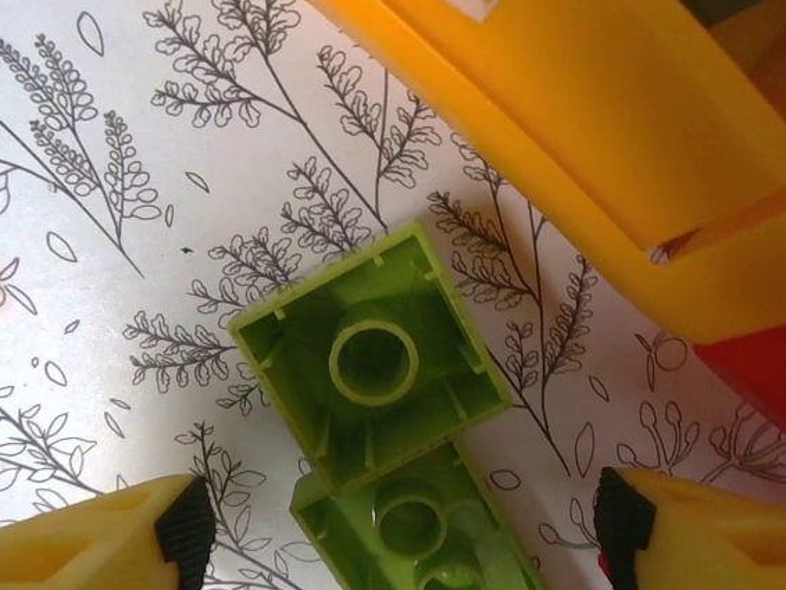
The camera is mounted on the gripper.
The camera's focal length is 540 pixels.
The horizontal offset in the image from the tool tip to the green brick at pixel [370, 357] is 0.6 cm to the left.
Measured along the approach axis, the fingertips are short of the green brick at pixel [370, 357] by 0.6 cm.
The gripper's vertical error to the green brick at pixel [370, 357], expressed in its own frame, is 2.4 cm up.
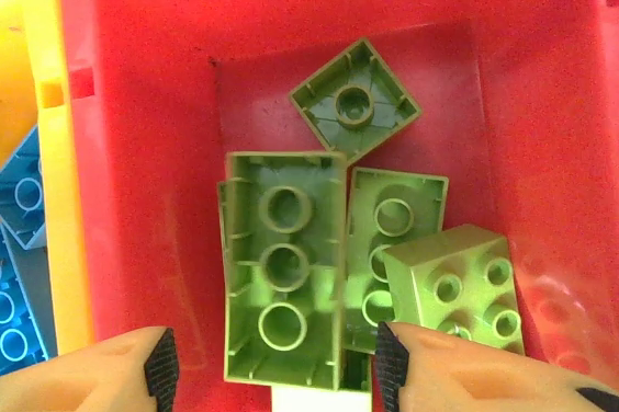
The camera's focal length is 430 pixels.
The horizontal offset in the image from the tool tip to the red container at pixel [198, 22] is 2.3 cm to the left.
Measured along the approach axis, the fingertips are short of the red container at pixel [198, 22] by 6.8 cm.
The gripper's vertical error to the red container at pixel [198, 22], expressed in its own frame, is 6.1 cm up.
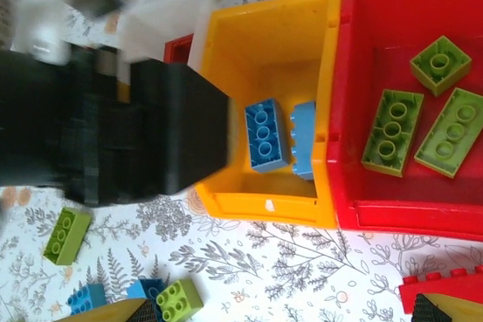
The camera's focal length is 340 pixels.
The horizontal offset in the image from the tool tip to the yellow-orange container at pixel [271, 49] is 0.8 cm to the left.
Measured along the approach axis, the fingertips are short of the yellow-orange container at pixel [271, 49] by 27.8 cm.
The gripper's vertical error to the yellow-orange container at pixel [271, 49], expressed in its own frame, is 4.9 cm up.
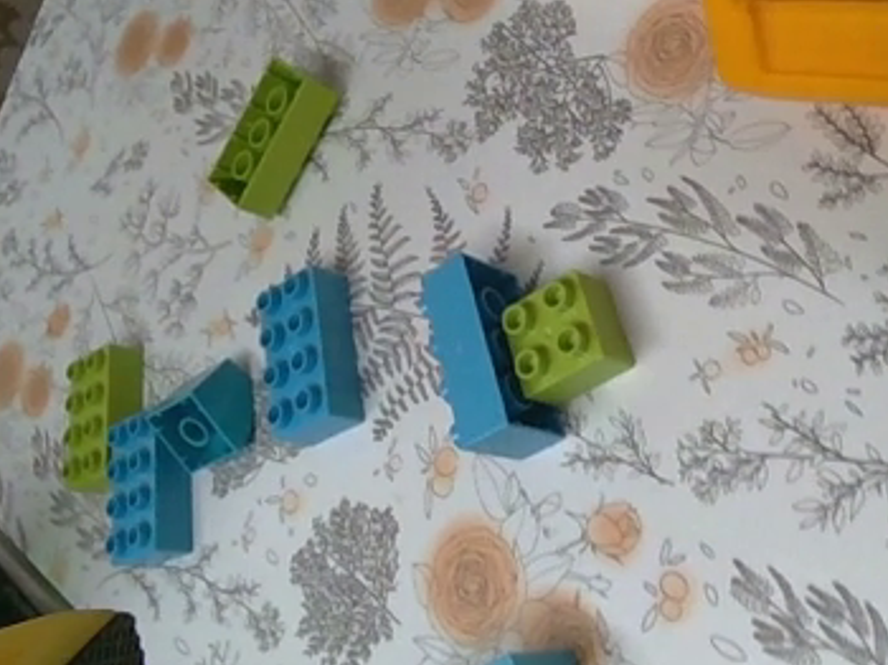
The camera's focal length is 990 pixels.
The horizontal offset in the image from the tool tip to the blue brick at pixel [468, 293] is 1.7 cm to the left.
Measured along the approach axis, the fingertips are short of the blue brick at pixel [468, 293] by 22.0 cm.
